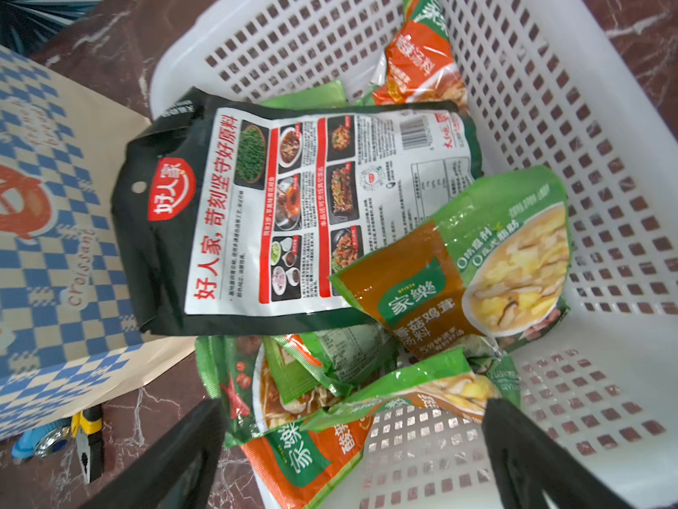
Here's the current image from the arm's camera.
**What's the biggest dimension of the red logo located at (170, 191)? Roughly is fine.**
0.05 meters.

**Give me the width of the red logo located at (170, 191), please. Roughly is fine.**
0.03 meters.

**distance from camera to the red logo located at (170, 191)? Roughly is fine.**
0.20 meters.

**Compute the depth of the orange-edged packet located at (301, 462) in camera coordinates. Roughly is fine.**
0.18 meters.

